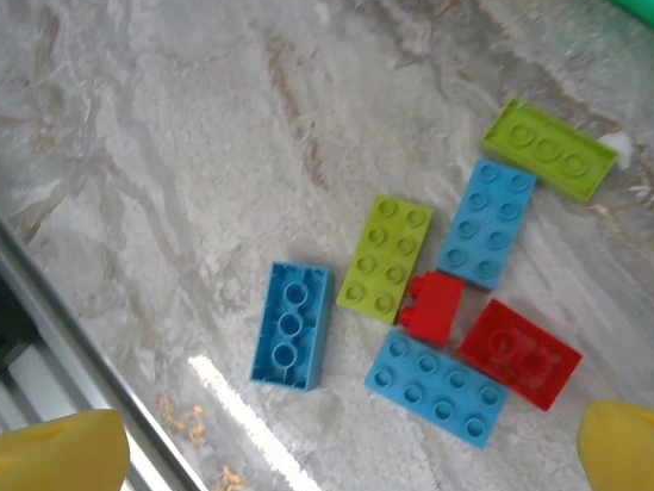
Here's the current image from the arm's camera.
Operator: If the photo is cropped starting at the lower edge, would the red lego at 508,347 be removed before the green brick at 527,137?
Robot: yes
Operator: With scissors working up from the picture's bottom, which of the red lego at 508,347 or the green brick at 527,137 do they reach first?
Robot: the red lego
